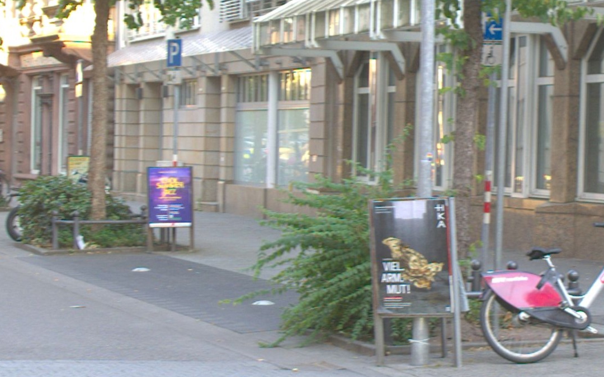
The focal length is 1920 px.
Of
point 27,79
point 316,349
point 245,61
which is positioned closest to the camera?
point 316,349

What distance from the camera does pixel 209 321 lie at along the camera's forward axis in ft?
59.4

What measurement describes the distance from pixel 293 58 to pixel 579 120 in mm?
12483

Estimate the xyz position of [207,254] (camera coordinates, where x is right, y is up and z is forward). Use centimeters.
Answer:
(-135, -94, 2719)

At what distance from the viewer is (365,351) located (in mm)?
15522

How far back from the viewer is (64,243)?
29.0 meters

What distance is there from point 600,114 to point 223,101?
1773 cm

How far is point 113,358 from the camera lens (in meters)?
14.4

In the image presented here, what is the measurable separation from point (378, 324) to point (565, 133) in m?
11.2

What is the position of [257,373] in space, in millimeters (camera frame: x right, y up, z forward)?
(-323, -1339, 13910)

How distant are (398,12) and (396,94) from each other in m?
4.68

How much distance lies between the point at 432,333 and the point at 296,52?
17595 mm

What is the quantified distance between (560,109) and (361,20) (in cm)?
385

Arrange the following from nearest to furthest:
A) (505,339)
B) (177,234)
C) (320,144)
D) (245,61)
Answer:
(505,339) → (177,234) → (320,144) → (245,61)

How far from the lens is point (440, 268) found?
14.3 meters

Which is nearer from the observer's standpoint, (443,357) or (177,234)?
(443,357)

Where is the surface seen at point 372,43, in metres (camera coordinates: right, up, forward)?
(1.12, 2.28, 30.46)

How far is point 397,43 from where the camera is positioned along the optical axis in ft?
100

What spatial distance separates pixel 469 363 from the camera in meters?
14.2

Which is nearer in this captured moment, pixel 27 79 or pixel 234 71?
pixel 234 71

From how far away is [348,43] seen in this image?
30.3 metres

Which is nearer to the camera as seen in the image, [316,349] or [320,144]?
[316,349]

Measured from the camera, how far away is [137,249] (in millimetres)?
28481
